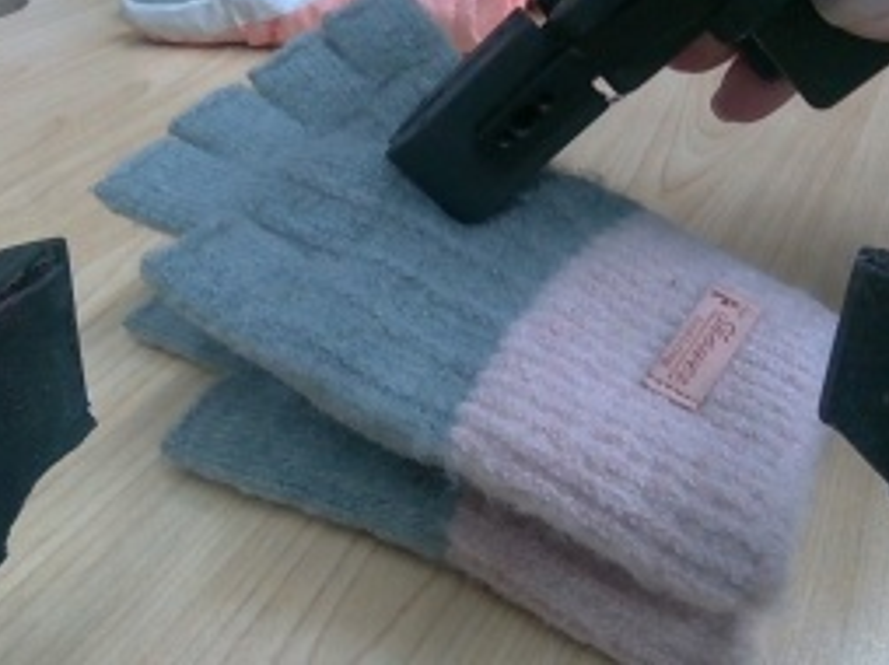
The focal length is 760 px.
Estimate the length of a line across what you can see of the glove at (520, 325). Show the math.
True span ≈ 15.1 cm
Edge pixels: (217, 95), (797, 535)
Span in the image = √((797 − 217)² + (535 − 95)²) = 728 px
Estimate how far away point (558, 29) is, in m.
0.14
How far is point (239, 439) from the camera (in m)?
0.16
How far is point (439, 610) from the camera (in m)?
0.14
